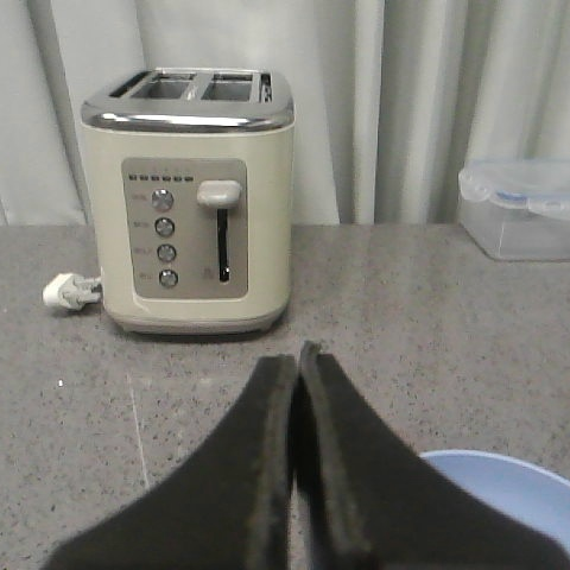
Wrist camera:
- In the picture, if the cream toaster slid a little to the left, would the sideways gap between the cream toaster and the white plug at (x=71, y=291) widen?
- no
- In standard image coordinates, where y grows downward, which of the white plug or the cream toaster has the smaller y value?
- the cream toaster
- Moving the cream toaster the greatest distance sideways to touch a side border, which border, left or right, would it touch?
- right
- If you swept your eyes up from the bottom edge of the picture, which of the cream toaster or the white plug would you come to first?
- the white plug
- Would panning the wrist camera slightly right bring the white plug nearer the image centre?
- no
